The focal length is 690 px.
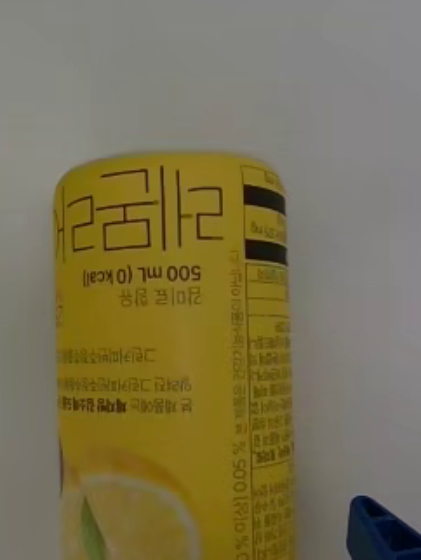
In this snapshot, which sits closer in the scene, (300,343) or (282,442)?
(282,442)

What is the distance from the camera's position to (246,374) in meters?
0.163

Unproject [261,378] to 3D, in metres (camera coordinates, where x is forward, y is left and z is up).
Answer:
(0.167, -0.012, -0.024)

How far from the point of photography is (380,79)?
0.221 metres

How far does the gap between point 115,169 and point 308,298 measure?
8.2 cm

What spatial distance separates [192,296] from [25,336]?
93mm

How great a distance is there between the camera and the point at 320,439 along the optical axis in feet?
0.697

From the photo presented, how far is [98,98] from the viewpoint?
9.22 inches

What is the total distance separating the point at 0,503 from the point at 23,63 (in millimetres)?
154

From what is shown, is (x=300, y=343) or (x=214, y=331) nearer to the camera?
(x=214, y=331)

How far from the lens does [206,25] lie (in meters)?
0.231

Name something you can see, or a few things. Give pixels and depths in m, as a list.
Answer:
- PET bottle (166, 463): 0.156 m

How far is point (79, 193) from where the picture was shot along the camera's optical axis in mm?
169

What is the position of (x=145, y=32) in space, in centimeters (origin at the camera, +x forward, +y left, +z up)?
(23.4, 2.2, 8.3)

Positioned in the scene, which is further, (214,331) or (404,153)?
(404,153)

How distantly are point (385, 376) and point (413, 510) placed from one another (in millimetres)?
41

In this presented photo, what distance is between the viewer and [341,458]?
0.693ft

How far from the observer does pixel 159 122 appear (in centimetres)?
23.0
